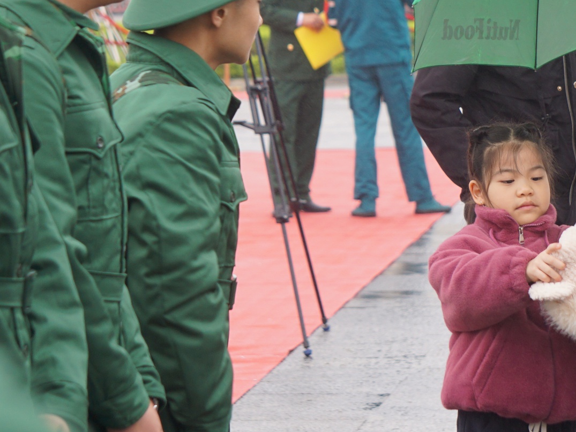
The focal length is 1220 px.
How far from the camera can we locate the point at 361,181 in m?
10.7

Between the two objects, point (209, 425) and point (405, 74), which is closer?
point (209, 425)

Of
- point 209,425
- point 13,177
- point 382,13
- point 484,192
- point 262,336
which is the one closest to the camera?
point 13,177

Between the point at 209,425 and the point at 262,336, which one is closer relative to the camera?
the point at 209,425

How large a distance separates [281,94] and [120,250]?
27.5ft

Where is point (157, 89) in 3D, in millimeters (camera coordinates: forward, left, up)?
(2972, 312, 305)

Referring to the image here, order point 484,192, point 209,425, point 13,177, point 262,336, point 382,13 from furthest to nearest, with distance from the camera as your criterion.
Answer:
point 382,13 > point 262,336 > point 484,192 > point 209,425 > point 13,177

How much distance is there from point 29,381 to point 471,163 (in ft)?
5.64

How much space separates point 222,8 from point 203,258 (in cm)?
72

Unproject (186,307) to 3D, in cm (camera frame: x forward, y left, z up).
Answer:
(286, 23, -21)

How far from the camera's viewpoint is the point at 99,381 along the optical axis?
8.13ft

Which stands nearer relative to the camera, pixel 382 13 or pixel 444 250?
pixel 444 250

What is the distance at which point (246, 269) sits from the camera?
8819mm

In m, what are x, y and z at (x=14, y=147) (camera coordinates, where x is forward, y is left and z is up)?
(2.19, 0.48, 0.12)

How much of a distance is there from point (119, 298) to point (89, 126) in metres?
0.37

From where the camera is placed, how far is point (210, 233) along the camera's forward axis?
2873 mm

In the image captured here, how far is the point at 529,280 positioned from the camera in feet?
10.0

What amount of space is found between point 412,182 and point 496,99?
6348 millimetres

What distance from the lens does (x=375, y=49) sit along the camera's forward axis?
34.7ft

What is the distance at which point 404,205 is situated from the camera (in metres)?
11.2

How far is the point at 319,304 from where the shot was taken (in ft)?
22.7

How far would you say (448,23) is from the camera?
381 centimetres

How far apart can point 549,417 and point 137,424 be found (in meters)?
1.19
